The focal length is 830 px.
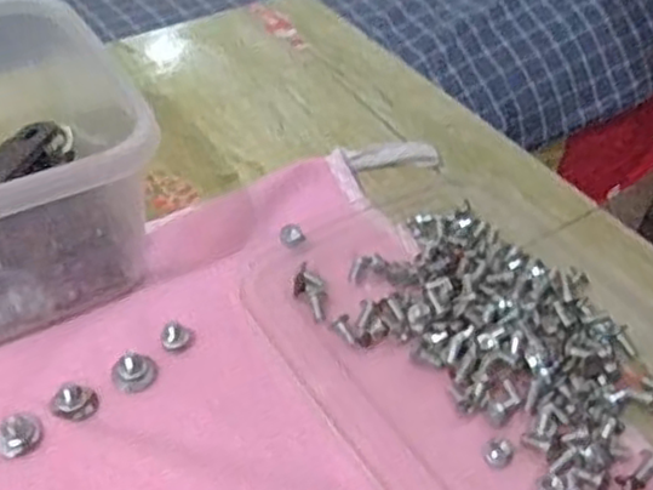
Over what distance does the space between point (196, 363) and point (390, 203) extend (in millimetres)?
143

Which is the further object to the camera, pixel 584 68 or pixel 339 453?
pixel 584 68

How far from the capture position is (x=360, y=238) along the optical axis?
0.41 meters

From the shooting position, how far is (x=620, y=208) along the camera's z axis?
1541 millimetres

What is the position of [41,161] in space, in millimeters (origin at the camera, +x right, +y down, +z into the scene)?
(-151, -44, 444)

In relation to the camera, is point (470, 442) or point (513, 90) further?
point (513, 90)

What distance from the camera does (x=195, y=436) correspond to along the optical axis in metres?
0.33

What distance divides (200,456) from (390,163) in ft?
0.68

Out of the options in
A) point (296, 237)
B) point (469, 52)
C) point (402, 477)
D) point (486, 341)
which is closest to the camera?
point (402, 477)

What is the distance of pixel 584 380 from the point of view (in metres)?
0.34

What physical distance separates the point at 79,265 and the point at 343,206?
135 millimetres

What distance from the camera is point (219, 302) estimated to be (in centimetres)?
38.2

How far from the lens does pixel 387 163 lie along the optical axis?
0.46 meters

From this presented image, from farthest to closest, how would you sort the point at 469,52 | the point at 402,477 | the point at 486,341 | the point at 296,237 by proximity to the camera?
the point at 469,52
the point at 296,237
the point at 486,341
the point at 402,477

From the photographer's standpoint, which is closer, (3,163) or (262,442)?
(262,442)

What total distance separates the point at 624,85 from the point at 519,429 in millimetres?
616

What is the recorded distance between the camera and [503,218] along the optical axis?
0.43m

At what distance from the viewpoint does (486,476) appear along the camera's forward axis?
31.9 centimetres

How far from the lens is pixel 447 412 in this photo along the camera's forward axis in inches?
13.24

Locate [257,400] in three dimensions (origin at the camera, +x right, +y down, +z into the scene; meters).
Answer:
(-0.028, 0.064, 0.341)

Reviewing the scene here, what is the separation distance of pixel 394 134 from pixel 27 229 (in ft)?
0.69

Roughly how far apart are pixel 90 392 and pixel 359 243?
14.5 centimetres

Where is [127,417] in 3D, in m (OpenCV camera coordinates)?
(-0.080, 0.070, 0.336)
